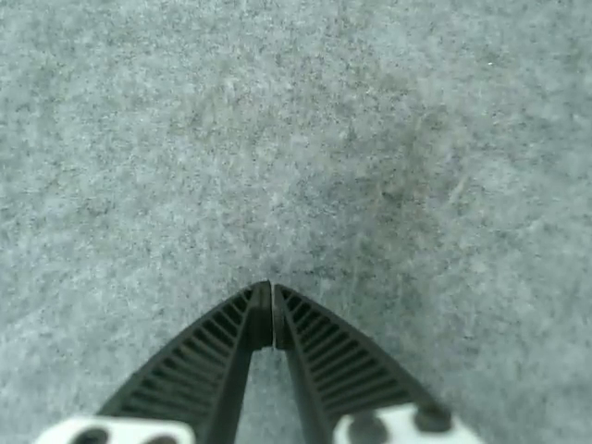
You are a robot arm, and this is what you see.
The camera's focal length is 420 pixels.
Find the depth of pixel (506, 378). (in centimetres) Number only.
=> 15.2
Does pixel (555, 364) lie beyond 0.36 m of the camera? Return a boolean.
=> false
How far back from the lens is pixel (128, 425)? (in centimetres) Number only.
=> 7.4
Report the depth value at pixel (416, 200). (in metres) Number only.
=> 0.170
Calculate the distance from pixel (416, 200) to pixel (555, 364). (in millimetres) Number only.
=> 79
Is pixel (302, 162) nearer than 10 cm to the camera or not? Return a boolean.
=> false
